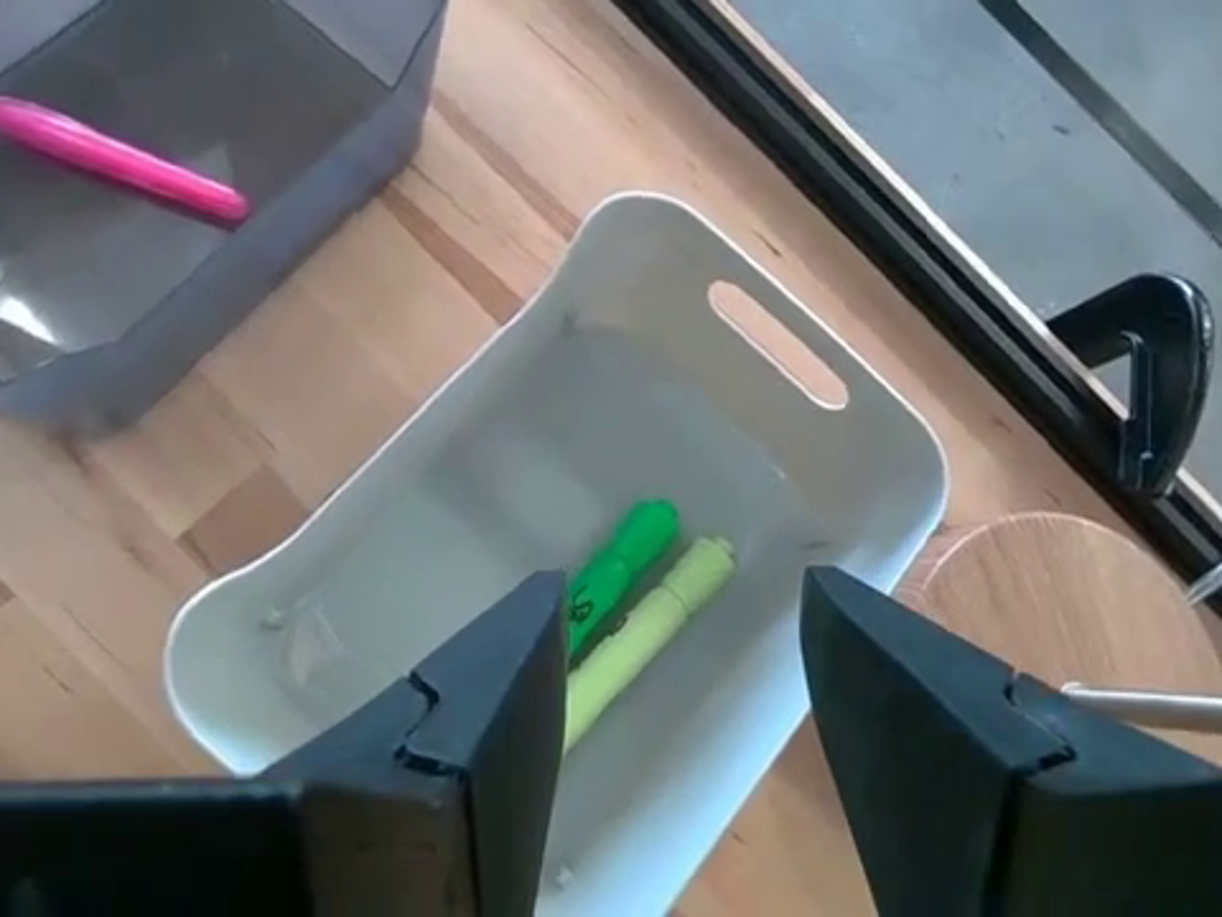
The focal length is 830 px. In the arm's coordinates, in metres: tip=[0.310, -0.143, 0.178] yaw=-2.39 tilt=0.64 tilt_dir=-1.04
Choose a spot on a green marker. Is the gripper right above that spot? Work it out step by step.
Green marker: pixel (647, 531)
Spot straight below the gripper: (559, 650)
Gap right in the image ≈ 0.029 m
Gap up in the image ≈ 0.040 m
Image right, in the arm's axes = (cos(yaw), sin(yaw)) = (cos(-2.39), sin(-2.39)) = (-0.731, -0.683)
Image up, in the arm's axes = (-sin(yaw), cos(yaw)) = (0.683, -0.731)
Move = gap right × image right + gap up × image up = 0.029 × (-0.731, -0.683) + 0.040 × (0.683, -0.731) = (0.006, -0.049) m
New position = tip + move = (0.310, -0.143) + (0.006, -0.049) = (0.316, -0.192) m
Distance to move = √(0.006² + (-0.049)²) = 0.049 m
Lined up (within 0.02 m)? 0.049 ≥ 0.02, so no
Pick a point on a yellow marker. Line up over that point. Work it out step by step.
Yellow marker: pixel (706, 569)
Spot straight below the gripper: (559, 650)
Gap right in the image ≈ 0.050 m
Gap up in the image ≈ 0.027 m
Image right, in the arm's axes = (cos(yaw), sin(yaw)) = (cos(-2.39), sin(-2.39)) = (-0.731, -0.683)
Image up, in the arm's axes = (-sin(yaw), cos(yaw)) = (0.683, -0.731)
Move = gap right × image right + gap up × image up = 0.050 × (-0.731, -0.683) + 0.027 × (0.683, -0.731) = (-0.018, -0.054) m
New position = tip + move = (0.310, -0.143) + (-0.018, -0.054) = (0.292, -0.197) m
Distance to move = √((-0.018)² + (-0.054)²) = 0.057 m
Lined up to begin with (within 0.02 m)? 0.057 ≥ 0.02, so no
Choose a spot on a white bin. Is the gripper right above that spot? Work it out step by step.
White bin: pixel (619, 403)
Spot straight below the gripper: (559, 650)
Gap right in the image ≈ 0.020 m
Gap up in the image ≈ 0.091 m
Image right, in the arm's axes = (cos(yaw), sin(yaw)) = (cos(-2.39), sin(-2.39)) = (-0.731, -0.683)
Image up, in the arm's axes = (-sin(yaw), cos(yaw)) = (0.683, -0.731)
Move = gap right × image right + gap up × image up = 0.020 × (-0.731, -0.683) + 0.091 × (0.683, -0.731) = (0.048, -0.080) m
New position = tip + move = (0.310, -0.143) + (0.048, -0.080) = (0.358, -0.223) m
Distance to move = √(0.048² + (-0.080)²) = 0.093 m
Lined up (within 0.02 m)? 0.093 ≥ 0.02, so no
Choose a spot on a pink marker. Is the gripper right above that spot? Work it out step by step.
Pink marker: pixel (49, 131)
Spot straight below the gripper: (559, 650)
Gap right in the image ≈ -0.180 m
Gap up in the image ≈ 0.169 m
Image right, in the arm's axes = (cos(yaw), sin(yaw)) = (cos(-2.39), sin(-2.39)) = (-0.731, -0.683)
Image up, in the arm's axes = (-sin(yaw), cos(yaw)) = (0.683, -0.731)
Move = gap right × image right + gap up × image up = -0.180 × (-0.731, -0.683) + 0.169 × (0.683, -0.731) = (0.247, -0.001) m
New position = tip + move = (0.310, -0.143) + (0.247, -0.001) = (0.557, -0.144) m
Distance to move = √(0.247² + (-0.001)²) = 0.247 m
Lined up (within 0.02 m)? 0.247 ≥ 0.02, so no
